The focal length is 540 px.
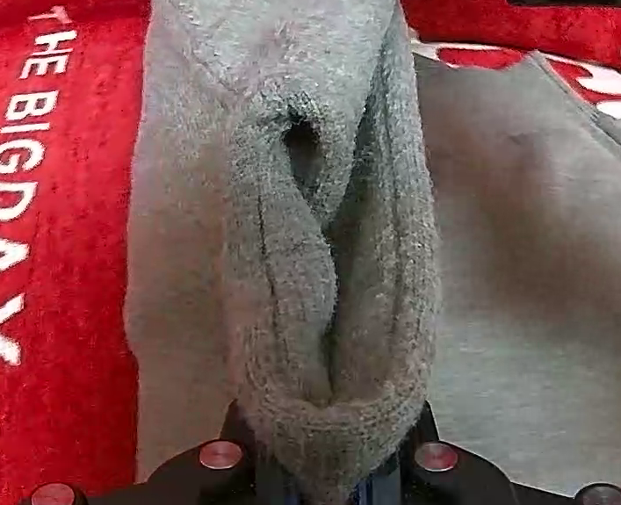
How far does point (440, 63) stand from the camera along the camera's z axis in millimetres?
339

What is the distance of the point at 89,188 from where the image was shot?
0.862 ft

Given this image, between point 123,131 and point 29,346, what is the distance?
0.140m

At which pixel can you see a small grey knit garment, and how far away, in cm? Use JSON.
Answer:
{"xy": [556, 253], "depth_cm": 25.5}

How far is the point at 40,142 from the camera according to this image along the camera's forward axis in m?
0.281

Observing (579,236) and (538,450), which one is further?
(579,236)

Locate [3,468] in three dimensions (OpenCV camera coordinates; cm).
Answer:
(-11.7, 8.4, 17.1)

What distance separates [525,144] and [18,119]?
31.1 cm

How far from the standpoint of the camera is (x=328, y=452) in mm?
84

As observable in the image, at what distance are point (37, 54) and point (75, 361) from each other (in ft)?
0.832

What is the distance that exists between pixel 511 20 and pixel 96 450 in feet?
1.227

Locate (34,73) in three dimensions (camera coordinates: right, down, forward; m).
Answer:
(-0.193, -0.120, 0.326)

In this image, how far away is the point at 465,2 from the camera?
0.335m

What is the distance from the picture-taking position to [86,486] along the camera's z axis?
0.565 feet

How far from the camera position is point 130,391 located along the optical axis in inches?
7.82

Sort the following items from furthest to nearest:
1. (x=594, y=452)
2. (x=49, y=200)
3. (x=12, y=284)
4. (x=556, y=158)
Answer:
(x=556, y=158), (x=49, y=200), (x=12, y=284), (x=594, y=452)

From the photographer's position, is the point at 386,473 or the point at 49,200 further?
the point at 49,200

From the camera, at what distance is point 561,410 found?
0.206 metres
